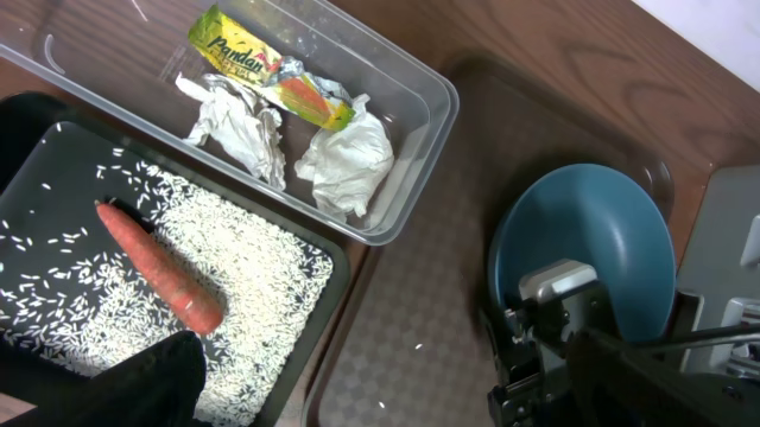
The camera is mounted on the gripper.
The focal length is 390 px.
Estimate the actual length of the carrot at x=194, y=306.
roughly 12.8 cm
